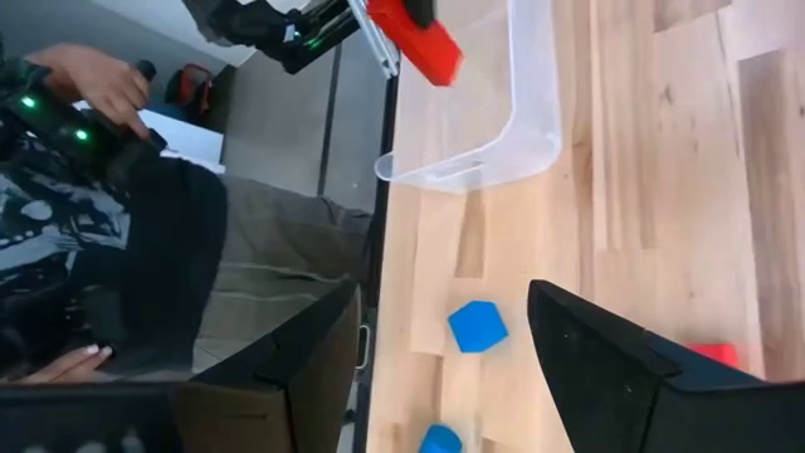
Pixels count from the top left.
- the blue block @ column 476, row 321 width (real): 4.0 centimetres
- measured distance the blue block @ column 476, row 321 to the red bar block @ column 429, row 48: 20.2 centimetres
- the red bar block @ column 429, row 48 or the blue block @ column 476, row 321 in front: the red bar block
